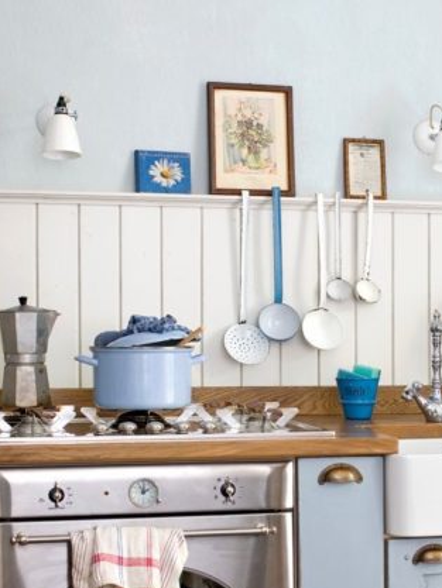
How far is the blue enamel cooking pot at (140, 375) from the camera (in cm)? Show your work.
Endpoints: (79, 361), (201, 358)
Physical size ≈ 25.0 cm
Apparent size = √((201 - 79)² + (361 - 358)²) = 122 px
Focal length ≈ 1380 px
Distance from the camera = focal length · physical size / apparent size = 1380 · 25.0 / 122 = 282.8 cm
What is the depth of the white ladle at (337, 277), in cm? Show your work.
Endpoints: (338, 197), (338, 303)
Physical size ≈ 26.3 cm
Apparent size = 303 - 197 = 106 px
Distance from the camera = focal length · physical size / apparent size = 1380 · 26.3 / 106 = 342.4 cm
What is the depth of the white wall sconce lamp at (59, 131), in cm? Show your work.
Endpoints: (61, 93), (71, 160)
Physical size ≈ 14.9 cm
Apparent size = √((71 - 61)² + (160 - 93)²) = 68 px
Distance from the camera = focal length · physical size / apparent size = 1380 · 14.9 / 68 = 302.4 cm
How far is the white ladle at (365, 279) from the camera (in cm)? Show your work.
Endpoints: (367, 193), (367, 305)
Physical size ≈ 27.8 cm
Apparent size = 305 - 193 = 112 px
Distance from the camera = focal length · physical size / apparent size = 1380 · 27.8 / 112 = 342.5 cm
